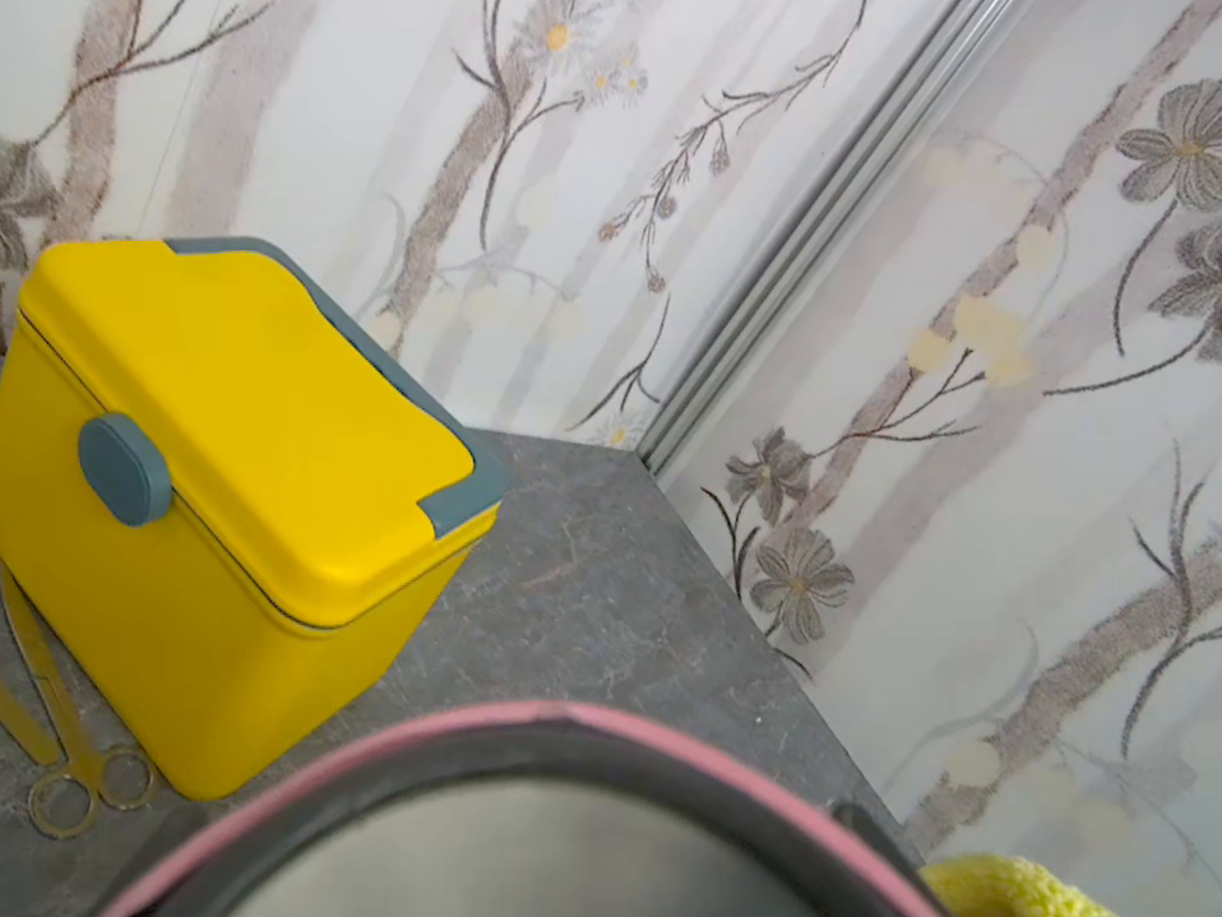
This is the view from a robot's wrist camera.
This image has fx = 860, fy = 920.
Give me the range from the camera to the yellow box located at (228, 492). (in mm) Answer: approx. 332 millimeters
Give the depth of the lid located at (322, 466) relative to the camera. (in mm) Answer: approx. 367 millimeters
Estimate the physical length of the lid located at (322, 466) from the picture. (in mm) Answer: approx. 206 millimeters
